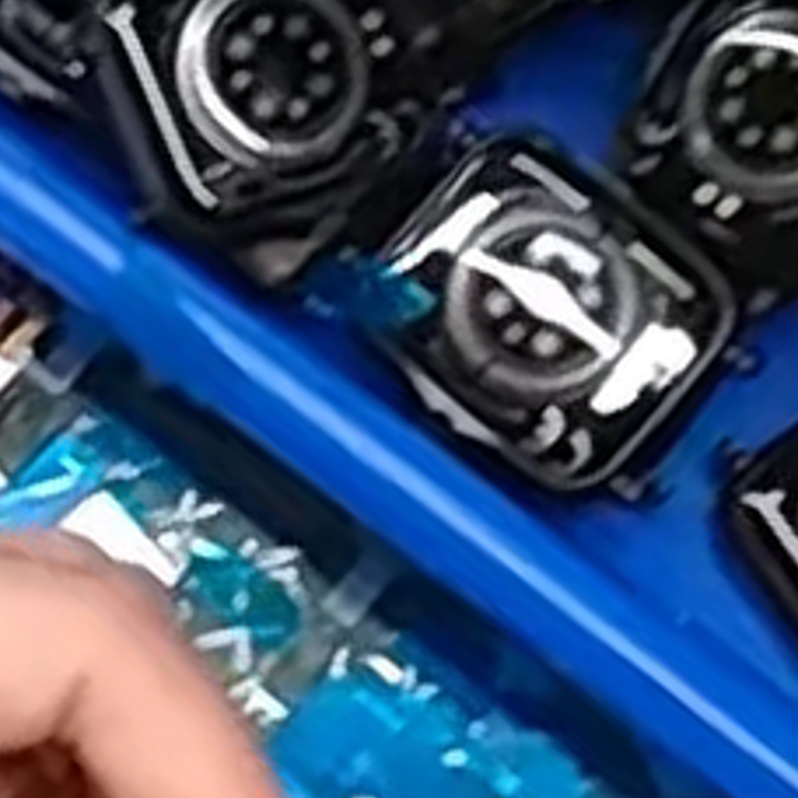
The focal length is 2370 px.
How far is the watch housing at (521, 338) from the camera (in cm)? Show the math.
Edges: (397, 220), (688, 418)
Actual size ≈ 4.4 cm
Size in pixels = √((688 − 397)² + (418 − 220)²) = 352 px
Depth = focal length × actual size ÷ size in pixels = 2370 × 4.4 ÷ 352 = 29.6 cm
